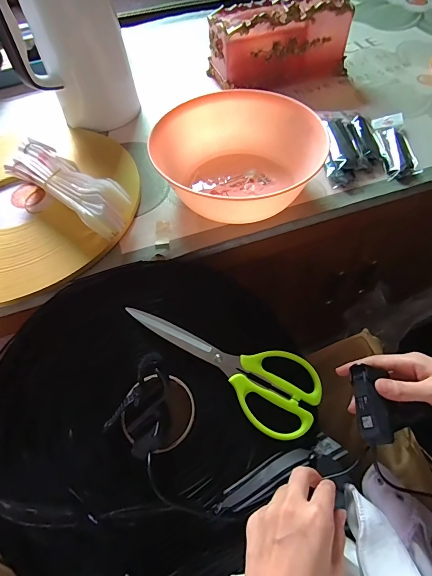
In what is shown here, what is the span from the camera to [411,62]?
71.6cm

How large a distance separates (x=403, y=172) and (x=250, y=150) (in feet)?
0.786

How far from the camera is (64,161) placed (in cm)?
50.3

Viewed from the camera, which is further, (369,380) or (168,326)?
(168,326)

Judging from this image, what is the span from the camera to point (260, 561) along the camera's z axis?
260 millimetres

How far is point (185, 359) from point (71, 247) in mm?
223

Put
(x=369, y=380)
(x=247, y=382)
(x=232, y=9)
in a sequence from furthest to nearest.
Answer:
(x=232, y=9)
(x=247, y=382)
(x=369, y=380)

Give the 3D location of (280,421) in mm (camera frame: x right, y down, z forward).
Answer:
(73, 152, 392)

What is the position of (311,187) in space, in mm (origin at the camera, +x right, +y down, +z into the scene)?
(150, -157, 533)

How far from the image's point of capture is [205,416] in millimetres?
394

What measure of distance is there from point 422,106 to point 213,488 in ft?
2.390

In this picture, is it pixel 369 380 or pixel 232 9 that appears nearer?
pixel 369 380

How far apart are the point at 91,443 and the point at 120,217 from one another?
28.0cm

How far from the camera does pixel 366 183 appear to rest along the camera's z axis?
1.725 feet

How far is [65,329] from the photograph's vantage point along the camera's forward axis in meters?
0.407

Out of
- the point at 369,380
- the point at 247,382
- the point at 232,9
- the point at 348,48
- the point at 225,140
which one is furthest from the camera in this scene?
the point at 348,48

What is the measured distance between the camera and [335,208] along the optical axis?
0.505 metres

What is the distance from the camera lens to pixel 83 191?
44.8 centimetres

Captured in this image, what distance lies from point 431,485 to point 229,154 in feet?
1.754

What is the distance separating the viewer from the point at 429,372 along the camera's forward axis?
0.342 metres

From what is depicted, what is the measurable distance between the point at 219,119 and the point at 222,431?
0.458m

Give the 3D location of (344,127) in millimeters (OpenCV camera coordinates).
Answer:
(219, -274, 575)

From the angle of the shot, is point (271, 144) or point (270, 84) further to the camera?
point (270, 84)
